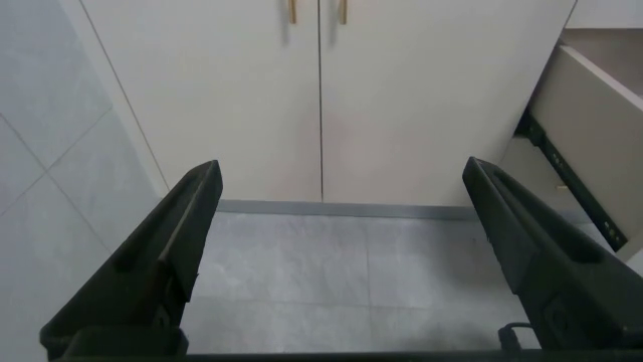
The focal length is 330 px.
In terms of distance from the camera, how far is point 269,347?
0.76 metres

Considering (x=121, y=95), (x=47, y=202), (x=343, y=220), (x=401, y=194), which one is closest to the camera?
(x=47, y=202)

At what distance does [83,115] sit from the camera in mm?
647

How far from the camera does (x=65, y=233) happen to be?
2.037ft

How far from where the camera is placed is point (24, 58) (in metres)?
0.52

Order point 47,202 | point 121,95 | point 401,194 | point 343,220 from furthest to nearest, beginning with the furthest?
point 343,220, point 401,194, point 121,95, point 47,202

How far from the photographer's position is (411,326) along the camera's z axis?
79.4 cm

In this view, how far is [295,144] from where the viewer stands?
78.4 centimetres

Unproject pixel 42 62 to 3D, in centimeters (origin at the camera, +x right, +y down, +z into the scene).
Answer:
(-47.7, -21.4, 55.4)

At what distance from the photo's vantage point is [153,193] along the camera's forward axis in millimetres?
900

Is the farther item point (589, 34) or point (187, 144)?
point (187, 144)

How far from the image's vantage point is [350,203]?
0.92 meters

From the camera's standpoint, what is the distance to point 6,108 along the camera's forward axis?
502 mm

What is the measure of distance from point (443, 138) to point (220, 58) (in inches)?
19.99

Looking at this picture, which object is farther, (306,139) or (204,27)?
(306,139)

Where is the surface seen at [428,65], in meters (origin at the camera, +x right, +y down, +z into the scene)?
(0.206, -0.234, 0.630)

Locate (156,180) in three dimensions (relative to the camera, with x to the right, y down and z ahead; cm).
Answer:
(-45.0, -1.9, 89.2)

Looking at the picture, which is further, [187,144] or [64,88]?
[187,144]

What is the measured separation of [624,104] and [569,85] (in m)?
0.13

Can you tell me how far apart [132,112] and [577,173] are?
35.35 inches

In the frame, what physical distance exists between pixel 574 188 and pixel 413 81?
34.4cm

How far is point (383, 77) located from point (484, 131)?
0.27 m

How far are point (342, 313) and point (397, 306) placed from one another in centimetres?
14.1
